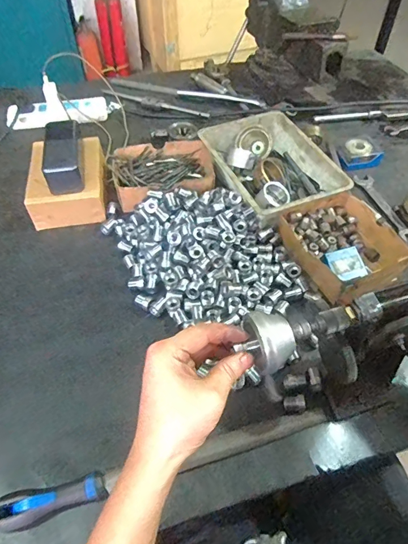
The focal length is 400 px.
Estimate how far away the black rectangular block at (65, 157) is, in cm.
65.7
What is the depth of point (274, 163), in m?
0.672
